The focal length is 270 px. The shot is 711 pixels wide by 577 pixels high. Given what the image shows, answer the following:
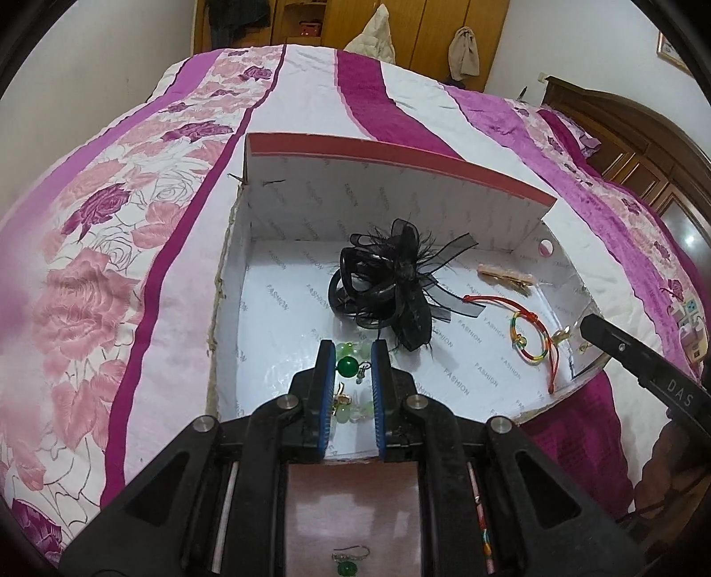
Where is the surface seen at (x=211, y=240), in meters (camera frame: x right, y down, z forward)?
(-0.107, -0.032, 0.188)

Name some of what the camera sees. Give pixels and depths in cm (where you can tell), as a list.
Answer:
- open white cardboard box [467,187]: 19.0 cm
- green bead earring [348,366]: 11.6 cm
- purple floral bed [111,266]

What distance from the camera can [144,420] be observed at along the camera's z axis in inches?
4.00

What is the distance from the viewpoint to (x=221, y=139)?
1.007ft

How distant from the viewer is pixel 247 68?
66.5 cm

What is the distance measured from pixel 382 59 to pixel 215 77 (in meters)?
1.76

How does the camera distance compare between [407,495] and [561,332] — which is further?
[561,332]

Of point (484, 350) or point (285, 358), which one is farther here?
point (484, 350)

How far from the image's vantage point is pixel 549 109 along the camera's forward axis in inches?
43.03

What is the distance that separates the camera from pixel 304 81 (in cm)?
67.6

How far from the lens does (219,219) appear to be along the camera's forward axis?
8.03 inches

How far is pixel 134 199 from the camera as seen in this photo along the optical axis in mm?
195

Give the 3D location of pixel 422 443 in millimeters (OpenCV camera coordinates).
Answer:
(19, 43, 63)

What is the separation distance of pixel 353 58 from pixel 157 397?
1.17 meters

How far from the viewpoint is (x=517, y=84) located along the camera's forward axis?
1.50 m

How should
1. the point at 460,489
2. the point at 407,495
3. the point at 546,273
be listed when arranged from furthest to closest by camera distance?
the point at 546,273
the point at 407,495
the point at 460,489

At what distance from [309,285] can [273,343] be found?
5.0 centimetres

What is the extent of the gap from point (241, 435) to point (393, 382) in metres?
0.05
